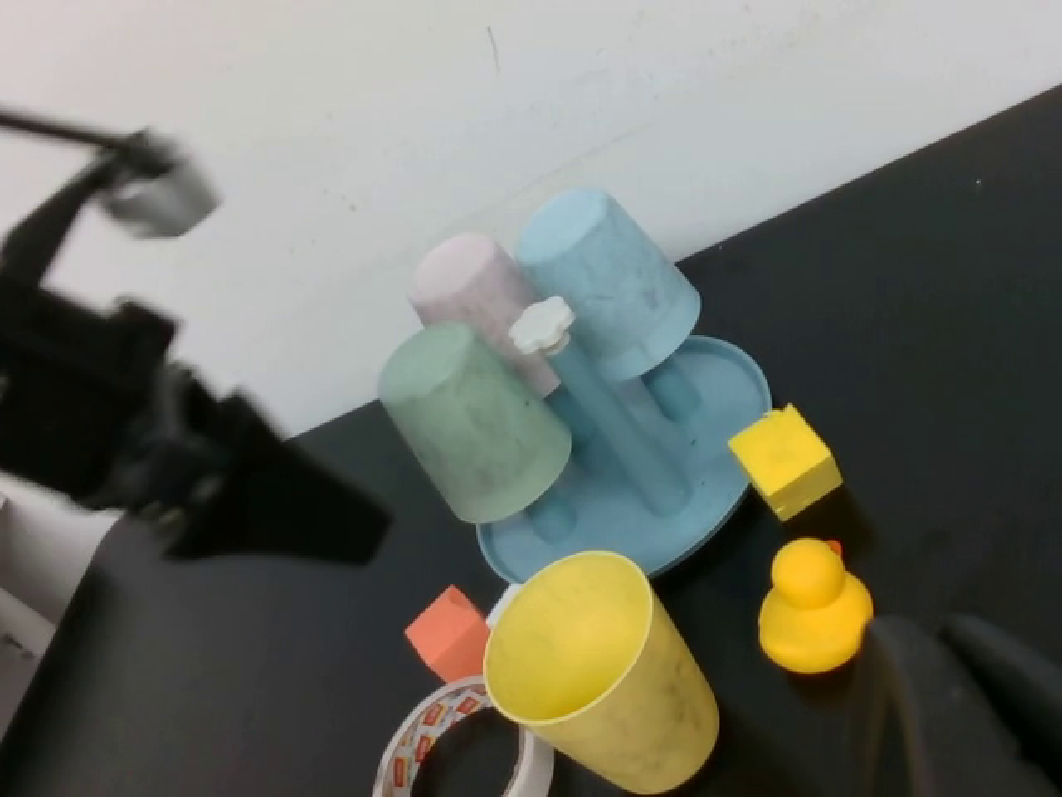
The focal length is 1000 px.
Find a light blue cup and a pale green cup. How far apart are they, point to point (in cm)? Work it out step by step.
Light blue cup: at (606, 283), depth ≈ 42.5 cm
Pale green cup: at (473, 424), depth ≈ 39.9 cm
Offset in the image plane ≈ 8.1 cm
Depth offset = 42.5 − 39.9 = 2.6 cm
Distance = √(offset in the image plane² + depth offset²) = √(8.1² + 2.6²) = 8.5 cm
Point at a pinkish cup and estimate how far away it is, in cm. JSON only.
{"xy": [468, 279], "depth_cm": 43.2}
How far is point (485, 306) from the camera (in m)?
0.432
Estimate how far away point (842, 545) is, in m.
0.379
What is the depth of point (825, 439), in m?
0.419
